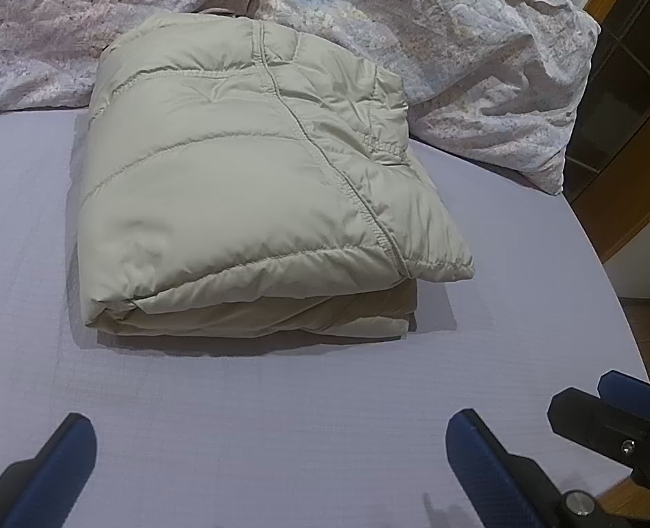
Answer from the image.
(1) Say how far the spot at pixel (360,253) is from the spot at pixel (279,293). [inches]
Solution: 2.3 inches
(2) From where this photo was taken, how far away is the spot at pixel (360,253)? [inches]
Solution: 10.9 inches
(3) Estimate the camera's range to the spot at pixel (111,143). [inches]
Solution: 10.9 inches
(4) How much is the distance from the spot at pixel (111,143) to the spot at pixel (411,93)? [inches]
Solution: 15.6 inches
